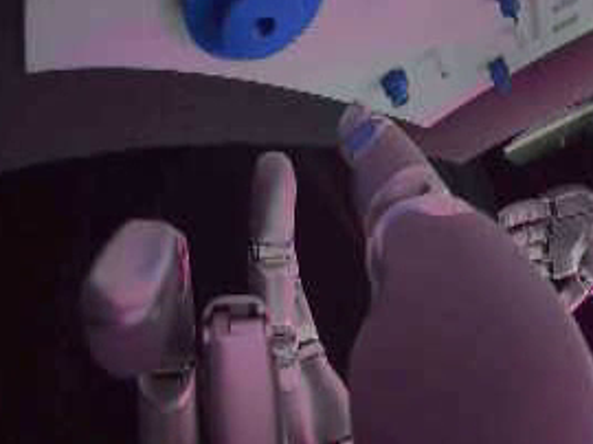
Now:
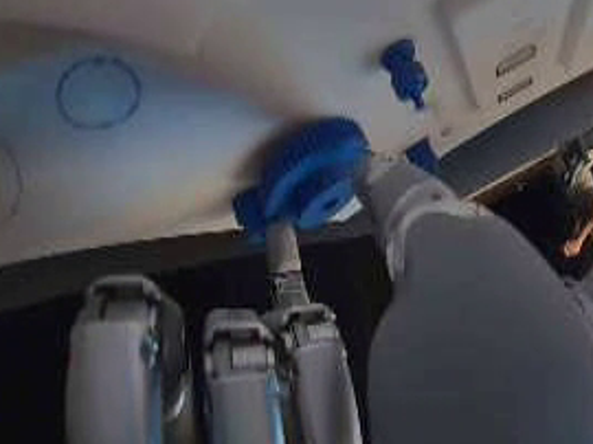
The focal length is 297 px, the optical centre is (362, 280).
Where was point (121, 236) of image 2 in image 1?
[313, 82]
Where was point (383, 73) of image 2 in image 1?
[494, 1]
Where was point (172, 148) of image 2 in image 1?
[382, 19]
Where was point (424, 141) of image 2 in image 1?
[500, 59]
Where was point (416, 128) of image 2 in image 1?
[499, 46]
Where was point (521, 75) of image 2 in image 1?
[569, 13]
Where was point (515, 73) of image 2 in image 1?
[565, 11]
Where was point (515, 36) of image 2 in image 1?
out of view
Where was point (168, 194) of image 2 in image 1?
[358, 54]
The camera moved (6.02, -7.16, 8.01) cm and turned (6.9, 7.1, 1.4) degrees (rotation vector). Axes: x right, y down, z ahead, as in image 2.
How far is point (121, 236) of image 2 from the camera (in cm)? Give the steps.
In image 1: (313, 82)
Lens distortion: too large to triangulate
Depth ≈ 12.1 cm
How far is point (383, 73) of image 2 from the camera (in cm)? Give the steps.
In image 1: (494, 1)
Lens distortion: too large to triangulate
Depth ≈ 11.6 cm
